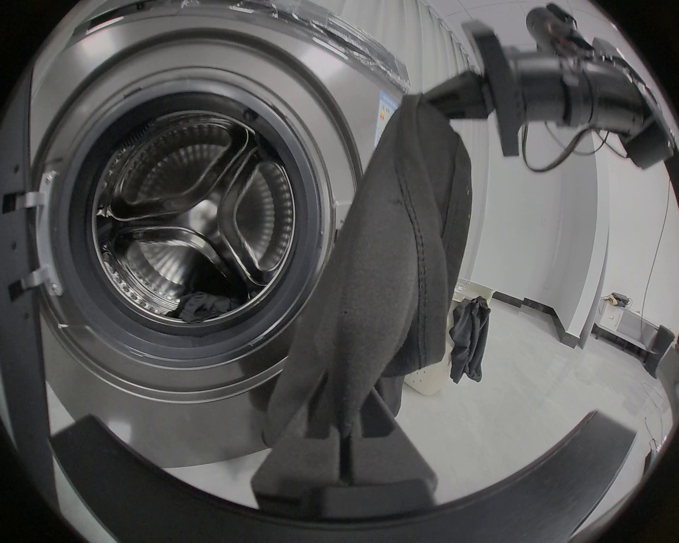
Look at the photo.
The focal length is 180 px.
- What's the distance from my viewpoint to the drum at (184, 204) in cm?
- 32.8 cm
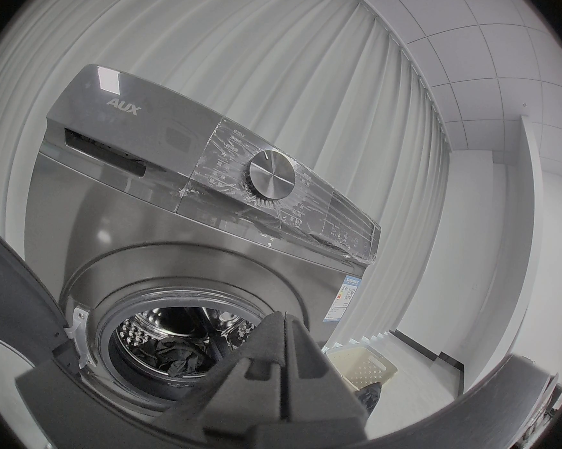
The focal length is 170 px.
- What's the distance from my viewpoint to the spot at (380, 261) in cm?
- 111.2 cm
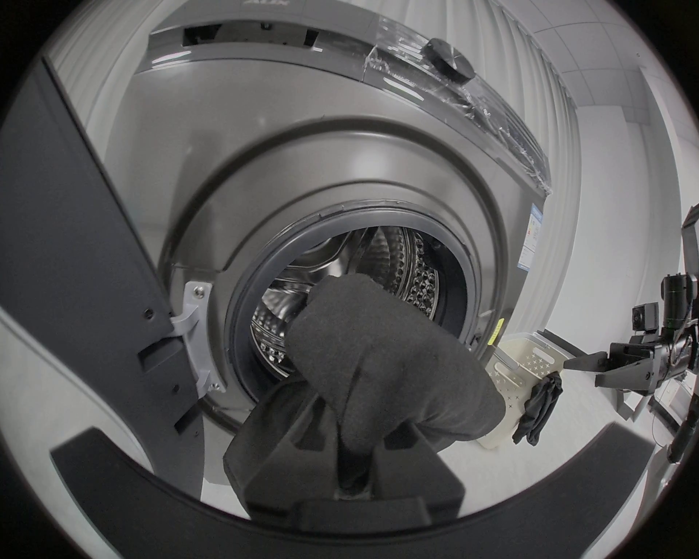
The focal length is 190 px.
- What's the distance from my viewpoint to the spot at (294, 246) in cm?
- 14.7 cm
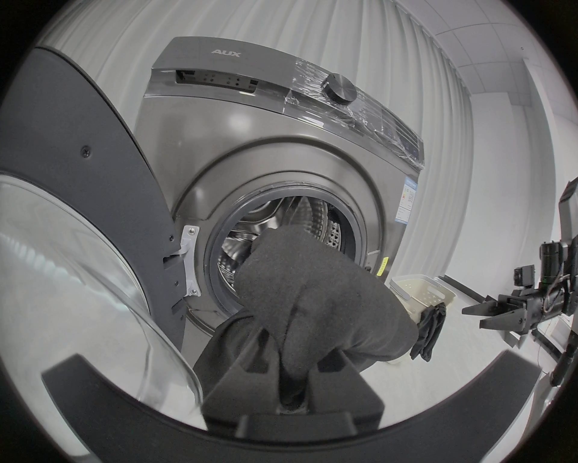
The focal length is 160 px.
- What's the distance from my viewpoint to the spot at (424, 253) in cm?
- 117.6 cm
